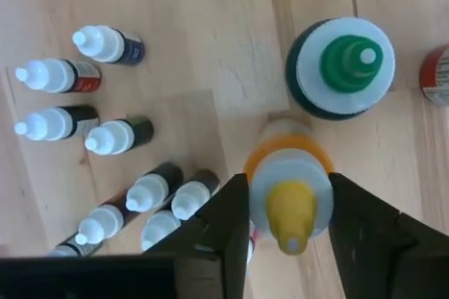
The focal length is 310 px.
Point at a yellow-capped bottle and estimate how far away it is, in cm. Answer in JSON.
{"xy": [289, 192], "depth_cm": 9.0}
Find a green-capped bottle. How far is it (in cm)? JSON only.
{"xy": [342, 66], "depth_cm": 8.1}
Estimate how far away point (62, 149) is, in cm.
20.1
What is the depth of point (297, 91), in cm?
9.9
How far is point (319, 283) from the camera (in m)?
0.199
